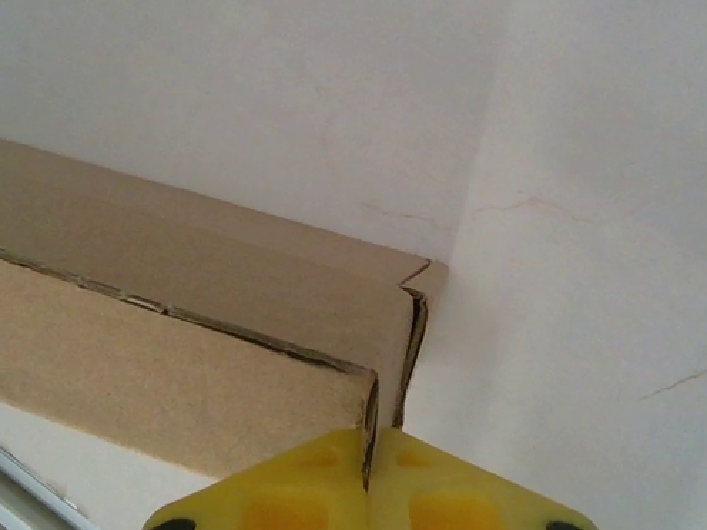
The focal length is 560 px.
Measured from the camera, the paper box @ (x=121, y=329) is 120 millimeters away.
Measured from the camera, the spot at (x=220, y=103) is 291 millimeters away.
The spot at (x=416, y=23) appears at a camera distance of 276 millimeters.
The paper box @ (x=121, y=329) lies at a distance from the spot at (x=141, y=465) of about 202 millimeters.
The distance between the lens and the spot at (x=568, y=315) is 260 millimeters.
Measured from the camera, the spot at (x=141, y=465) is 291 millimeters away.
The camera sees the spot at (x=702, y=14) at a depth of 255 millimeters.
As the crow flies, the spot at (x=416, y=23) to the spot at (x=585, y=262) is 143 millimeters.
